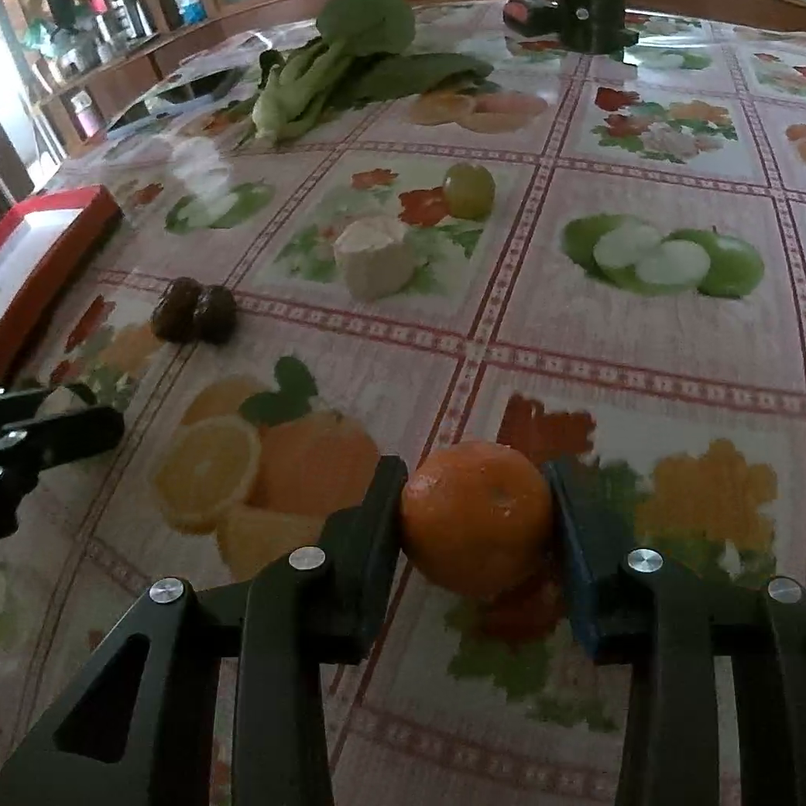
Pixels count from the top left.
The true width of the green grape-like fruit at (471, 189) is 0.9 inches.
The distance from the camera to the bok choy at (327, 71) is 11.0 inches.
Between the green grape-like fruit at (471, 189) and the orange mandarin at (478, 516), the object deeper in the scene is the green grape-like fruit.
